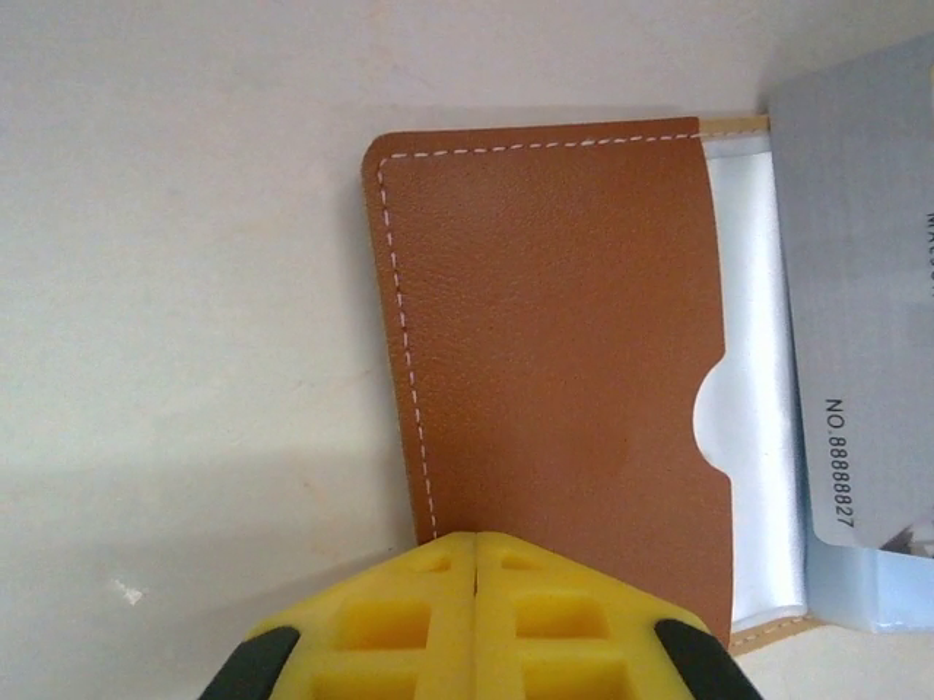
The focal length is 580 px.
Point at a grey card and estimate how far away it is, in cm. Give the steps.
Pixel: (861, 292)
Edges: (852, 61), (852, 546)
Apparent size = 546 − 61 = 485 px
Actual size ≈ 8.3 cm
Distance from the camera = focal length × actual size ÷ apparent size = 580 × 8.3 ÷ 485 = 9.9 cm
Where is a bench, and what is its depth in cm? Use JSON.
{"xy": [177, 292], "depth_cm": 8.6}
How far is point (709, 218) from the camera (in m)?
0.10
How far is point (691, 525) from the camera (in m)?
0.10
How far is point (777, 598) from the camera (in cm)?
11.4
